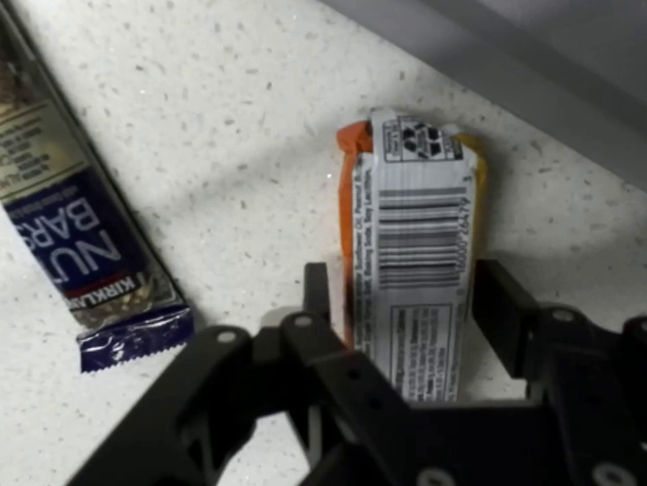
How far does the camera sit from the dark blue nut bar near (54, 196)?

about 159 millimetres

Give me the range from the camera to point (314, 312).

about 130 millimetres

Which sits closer to the camera, point (219, 339) or point (338, 180), in this frame?

point (219, 339)

How far are point (558, 35) and the dark blue nut bar near (54, 196) from each other?

about 160 millimetres

Depth estimate for point (291, 63), please.

about 153 millimetres

